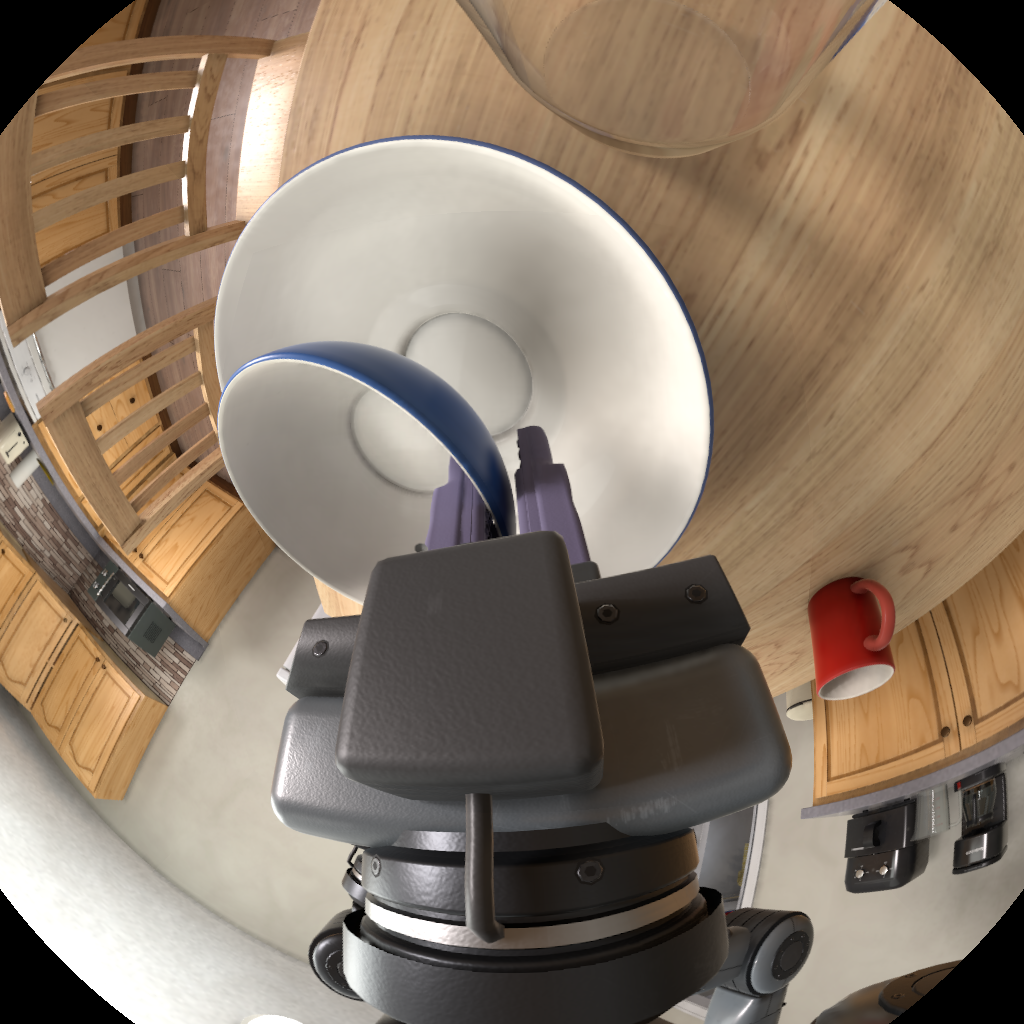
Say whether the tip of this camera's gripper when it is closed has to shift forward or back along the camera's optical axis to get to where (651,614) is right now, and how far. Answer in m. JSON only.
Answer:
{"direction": "back", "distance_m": 0.092}

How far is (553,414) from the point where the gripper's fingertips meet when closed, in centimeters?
9.1

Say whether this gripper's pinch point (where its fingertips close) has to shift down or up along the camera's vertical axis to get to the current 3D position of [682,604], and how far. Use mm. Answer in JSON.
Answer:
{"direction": "down", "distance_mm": 38}

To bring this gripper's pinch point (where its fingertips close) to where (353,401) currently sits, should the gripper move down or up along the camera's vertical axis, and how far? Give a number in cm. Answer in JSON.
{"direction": "up", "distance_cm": 3.5}

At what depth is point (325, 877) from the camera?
3.995ft

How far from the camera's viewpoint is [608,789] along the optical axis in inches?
1.72

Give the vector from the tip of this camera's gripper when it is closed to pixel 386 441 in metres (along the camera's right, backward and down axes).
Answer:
(-0.064, -0.038, -0.017)

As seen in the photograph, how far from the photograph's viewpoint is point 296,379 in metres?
0.15

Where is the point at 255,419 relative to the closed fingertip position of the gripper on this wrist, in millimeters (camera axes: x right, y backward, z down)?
(-119, 6, -23)

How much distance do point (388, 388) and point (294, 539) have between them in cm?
14.2

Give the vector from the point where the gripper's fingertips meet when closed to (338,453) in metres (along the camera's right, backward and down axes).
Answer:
(-0.094, -0.042, -0.012)

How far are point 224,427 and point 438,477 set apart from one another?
0.371 feet

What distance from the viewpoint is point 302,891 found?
1106 mm

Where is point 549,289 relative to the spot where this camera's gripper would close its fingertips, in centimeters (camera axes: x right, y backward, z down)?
(2.2, -0.9, -8.8)

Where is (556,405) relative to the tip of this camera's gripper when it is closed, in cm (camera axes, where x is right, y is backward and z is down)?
(3.1, -7.1, -4.4)

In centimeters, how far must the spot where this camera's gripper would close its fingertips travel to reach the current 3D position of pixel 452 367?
11.9

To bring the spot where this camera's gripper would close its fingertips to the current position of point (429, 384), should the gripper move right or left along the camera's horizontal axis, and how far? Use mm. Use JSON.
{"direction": "left", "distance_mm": 22}

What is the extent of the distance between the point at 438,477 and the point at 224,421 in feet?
0.37

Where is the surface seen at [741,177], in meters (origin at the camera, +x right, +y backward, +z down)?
(0.116, -0.116, -0.169)

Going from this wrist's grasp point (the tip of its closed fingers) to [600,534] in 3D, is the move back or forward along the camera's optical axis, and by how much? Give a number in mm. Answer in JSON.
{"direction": "forward", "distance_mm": 78}
